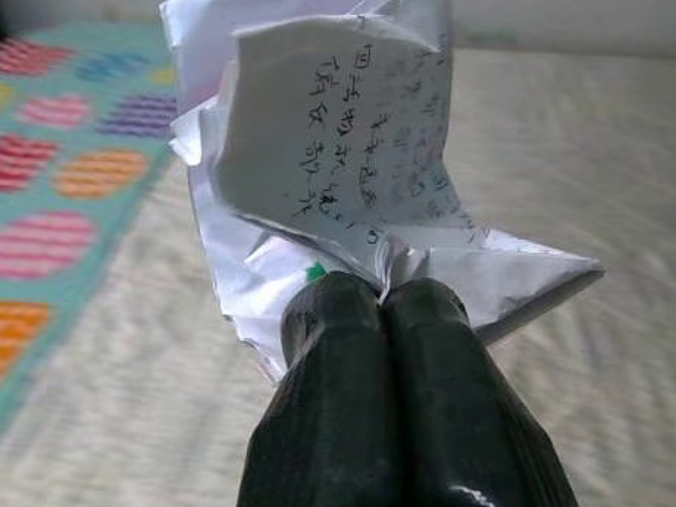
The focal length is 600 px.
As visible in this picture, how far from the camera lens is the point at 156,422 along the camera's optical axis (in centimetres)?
50.7

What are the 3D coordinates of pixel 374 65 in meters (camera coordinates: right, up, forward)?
(0.007, 0.039, 0.124)

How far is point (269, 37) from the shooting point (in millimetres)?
107

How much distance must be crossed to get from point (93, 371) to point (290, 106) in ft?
1.67

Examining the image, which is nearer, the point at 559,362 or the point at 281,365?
the point at 281,365

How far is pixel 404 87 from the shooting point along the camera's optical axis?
132 millimetres

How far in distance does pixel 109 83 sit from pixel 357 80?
3.356 ft

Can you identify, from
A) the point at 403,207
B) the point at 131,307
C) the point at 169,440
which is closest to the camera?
the point at 403,207

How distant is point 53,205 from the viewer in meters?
0.77

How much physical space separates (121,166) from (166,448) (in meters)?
0.48

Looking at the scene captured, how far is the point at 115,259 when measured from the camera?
68.3 cm

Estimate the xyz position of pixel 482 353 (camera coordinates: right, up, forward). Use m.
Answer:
(0.018, -0.012, 0.074)

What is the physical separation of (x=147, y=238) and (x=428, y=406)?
0.69 meters

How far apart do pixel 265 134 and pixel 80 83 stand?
3.421ft

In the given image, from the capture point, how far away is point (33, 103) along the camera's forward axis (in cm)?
97.0

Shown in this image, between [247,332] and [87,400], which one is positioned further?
[87,400]

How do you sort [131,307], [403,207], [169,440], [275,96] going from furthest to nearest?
[131,307]
[169,440]
[403,207]
[275,96]

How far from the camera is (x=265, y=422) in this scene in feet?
0.23

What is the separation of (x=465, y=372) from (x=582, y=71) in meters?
1.16

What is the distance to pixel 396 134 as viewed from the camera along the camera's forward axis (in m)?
0.14

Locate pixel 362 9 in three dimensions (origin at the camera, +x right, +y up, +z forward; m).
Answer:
(0.005, 0.051, 0.126)

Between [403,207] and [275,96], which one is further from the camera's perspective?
[403,207]

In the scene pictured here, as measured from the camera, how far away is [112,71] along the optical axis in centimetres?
106.5
